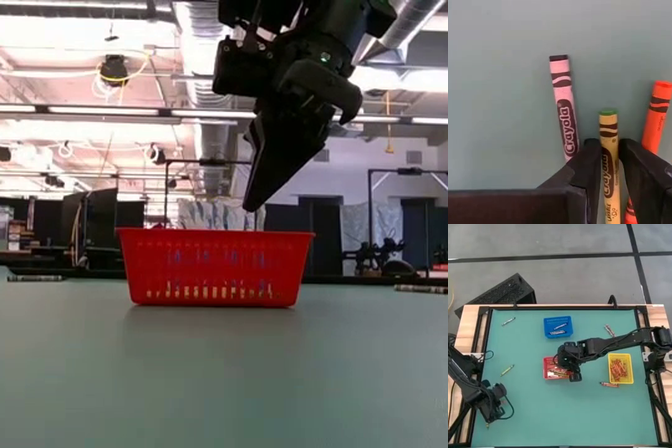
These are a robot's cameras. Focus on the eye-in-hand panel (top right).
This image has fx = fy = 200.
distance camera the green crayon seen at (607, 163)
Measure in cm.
9.7 cm.
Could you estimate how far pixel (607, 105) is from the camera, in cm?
9.3 cm.
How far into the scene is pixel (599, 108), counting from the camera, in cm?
9.4 cm.
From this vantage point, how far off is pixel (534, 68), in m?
0.090 m.
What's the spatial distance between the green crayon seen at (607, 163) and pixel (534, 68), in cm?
5.7 cm.
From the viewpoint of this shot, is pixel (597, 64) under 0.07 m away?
No.
